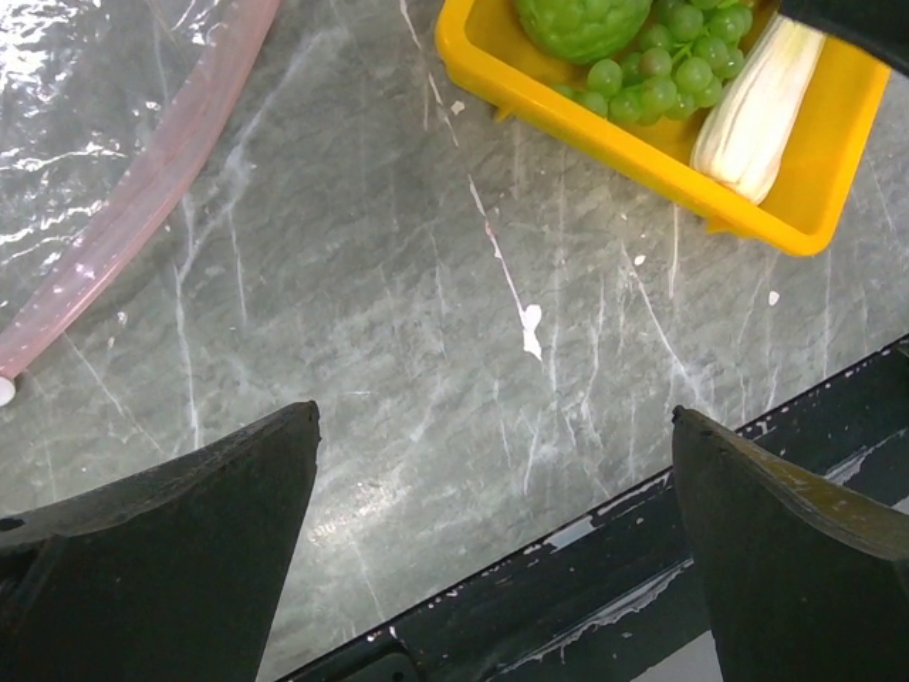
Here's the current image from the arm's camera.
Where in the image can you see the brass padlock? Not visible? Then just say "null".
null
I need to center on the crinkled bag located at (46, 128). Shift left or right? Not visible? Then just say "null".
left
